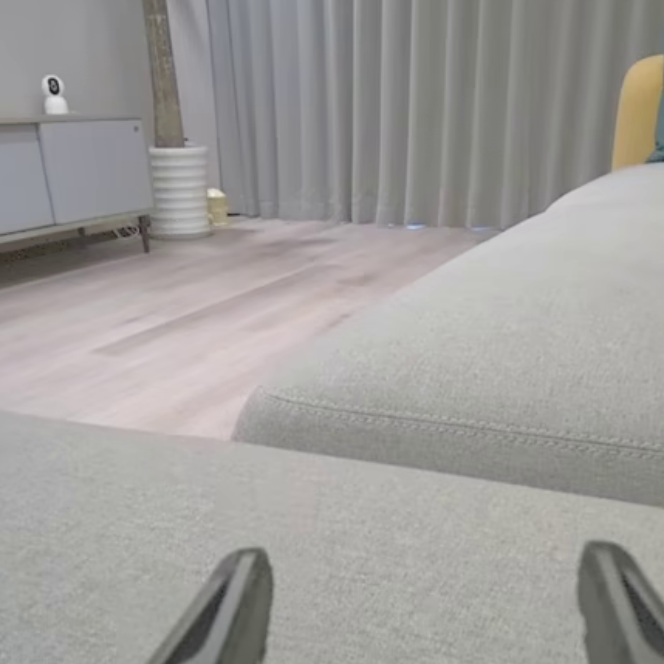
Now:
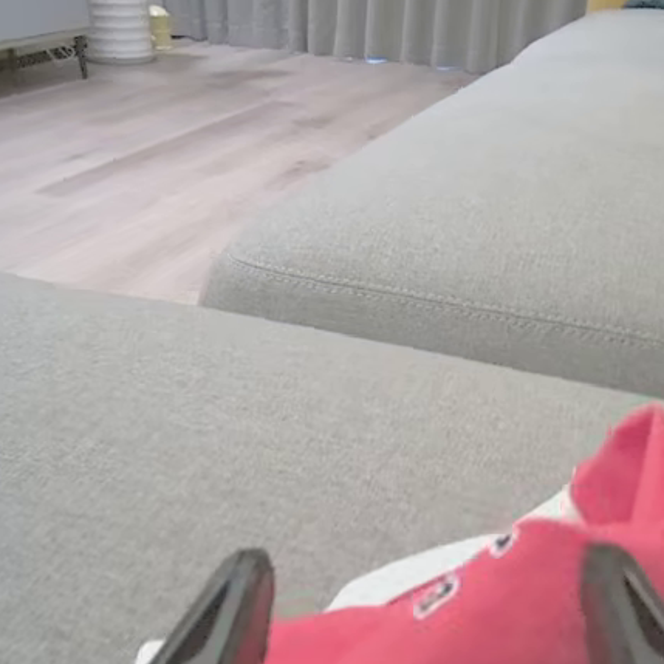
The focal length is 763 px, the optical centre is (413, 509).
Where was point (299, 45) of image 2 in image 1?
[344, 216]
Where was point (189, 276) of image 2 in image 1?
[228, 418]
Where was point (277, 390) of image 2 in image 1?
[295, 522]
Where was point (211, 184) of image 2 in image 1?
[258, 339]
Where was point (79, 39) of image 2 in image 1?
[143, 219]
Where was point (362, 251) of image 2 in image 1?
[399, 381]
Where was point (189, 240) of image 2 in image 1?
[235, 390]
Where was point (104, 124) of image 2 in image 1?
[161, 290]
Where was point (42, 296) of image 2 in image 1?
[54, 432]
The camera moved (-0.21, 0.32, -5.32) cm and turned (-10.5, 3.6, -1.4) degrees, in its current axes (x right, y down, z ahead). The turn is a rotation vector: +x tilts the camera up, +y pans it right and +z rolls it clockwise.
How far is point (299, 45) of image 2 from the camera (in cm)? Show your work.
Same point in image 1: (344, 216)
Lens distortion: small
Without the rotation = (344, 216) rotated by (10.5, -3.6, 1.4) degrees = (296, 36)
Parallax in y = 36 - 45 = -9 px, too small to triangulate
Estimated depth: about 353.5 cm
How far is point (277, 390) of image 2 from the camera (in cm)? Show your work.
Same point in image 1: (295, 522)
Lens distortion: small
Without the rotation = (295, 522) rotated by (10.5, -3.6, 1.4) degrees = (245, 377)
Parallax in x = 245 - 277 = -32 px
Pixels from centre = 245 - 413 = -168 px
Depth = (focal length * move right - pixels from centre * move ahead) / parallax = (763 * (-0.21) - (-168) * (-5.32)) / (-32) = (-160.23 - 893.76) / (-32) = -1053.99 / (-32) = 32.9 cm
